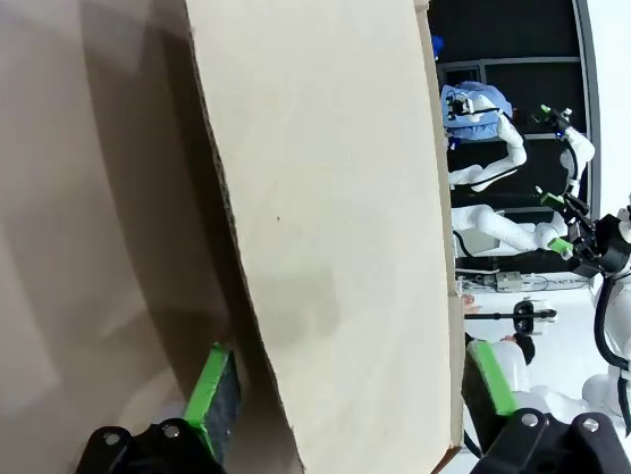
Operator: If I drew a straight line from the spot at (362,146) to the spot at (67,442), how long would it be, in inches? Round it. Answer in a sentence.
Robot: A string stretched from the spot at (362,146) to the spot at (67,442) would measure 6 in.
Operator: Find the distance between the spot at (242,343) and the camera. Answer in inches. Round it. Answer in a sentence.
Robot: The z-distance from the camera to the spot at (242,343) is 8 in.
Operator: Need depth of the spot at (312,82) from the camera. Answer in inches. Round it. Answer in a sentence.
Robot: The distance between the lens and the spot at (312,82) is 5 in.
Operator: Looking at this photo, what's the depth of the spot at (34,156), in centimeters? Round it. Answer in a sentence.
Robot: Looking through the camera, the spot at (34,156) is about 10 cm away.
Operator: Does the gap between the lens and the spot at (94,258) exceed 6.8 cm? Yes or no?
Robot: Yes
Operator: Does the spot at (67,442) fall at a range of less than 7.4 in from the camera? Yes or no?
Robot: Yes
